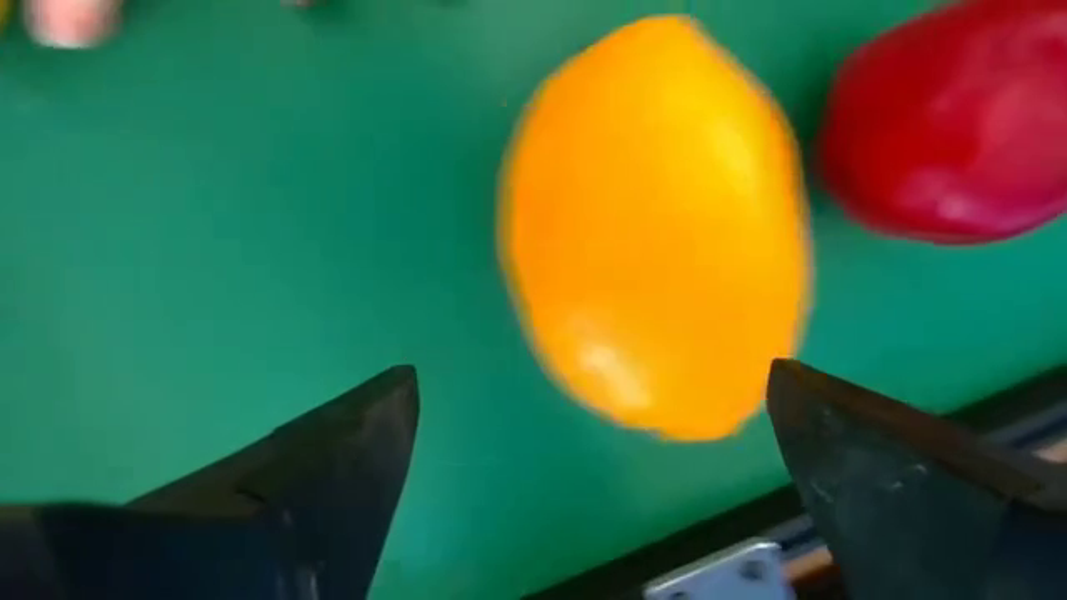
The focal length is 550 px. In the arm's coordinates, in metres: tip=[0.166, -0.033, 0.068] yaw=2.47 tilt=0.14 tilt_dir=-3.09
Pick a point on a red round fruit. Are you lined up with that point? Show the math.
Red round fruit: at (949, 120)
Spot straight below the gripper: (560, 335)
Error right in the picture ≈ 0.098 m
Error up in the picture ≈ 0.054 m
Picture right, in the arm's axes = (cos(yaw), sin(yaw)) = (cos(2.47), sin(2.47)) = (-0.783, 0.622)
Picture up, in the arm's axes = (-sin(yaw), cos(yaw)) = (-0.622, -0.783)
Move = error right × picture right + error up × picture up = 0.098 × (-0.783, 0.622) + 0.054 × (-0.622, -0.783) = (-0.110, 0.019) m
Target = tip + move = (0.166, -0.033) + (-0.110, 0.019) = (0.056, -0.014) m
Distance to move = √((-0.110)² + 0.019²) = 0.112 m
Lined up (within 0.02 m)? 0.112 ≥ 0.02, so no
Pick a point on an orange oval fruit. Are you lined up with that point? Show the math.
Orange oval fruit: at (654, 225)
Spot straight below the gripper: (560, 335)
Error right in the picture ≈ 0.020 m
Error up in the picture ≈ 0.029 m
Picture right, in the arm's axes = (cos(yaw), sin(yaw)) = (cos(2.47), sin(2.47)) = (-0.783, 0.622)
Picture up, in the arm's axes = (-sin(yaw), cos(yaw)) = (-0.622, -0.783)
Move = error right × picture right + error up × picture up = 0.020 × (-0.783, 0.622) + 0.029 × (-0.622, -0.783) = (-0.034, -0.010) m
Target = tip + move = (0.166, -0.033) + (-0.034, -0.010) = (0.132, -0.043) m
Distance to move = √((-0.034)² + (-0.010)²) = 0.035 m
Lined up (within 0.02 m)? 0.035 ≥ 0.02, so no
